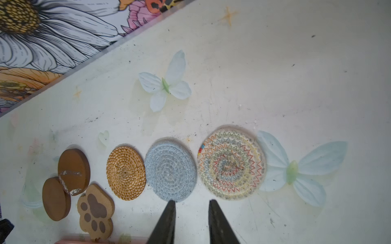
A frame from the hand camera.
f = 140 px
**Question:** Side of the cream lacy round at (231, 164) with respect to the end effector: left or right?
A: left B: right
**Answer:** B

**Question:** What distance along the pointing axis separates the jaws from the cream lacy round at (231, 164)?
A: 18.5 centimeters B: 10.5 centimeters
**Answer:** B

